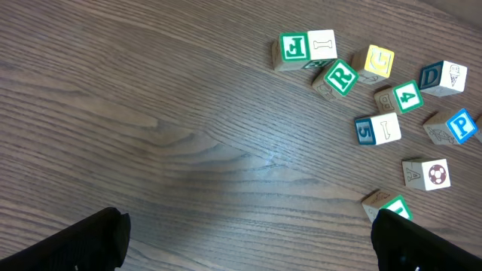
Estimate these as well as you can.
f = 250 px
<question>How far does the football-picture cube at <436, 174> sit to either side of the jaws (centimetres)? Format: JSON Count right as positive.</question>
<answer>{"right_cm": 21.0}</answer>
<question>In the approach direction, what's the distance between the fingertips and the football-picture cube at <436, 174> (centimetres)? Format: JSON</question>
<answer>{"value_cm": 14.6}</answer>
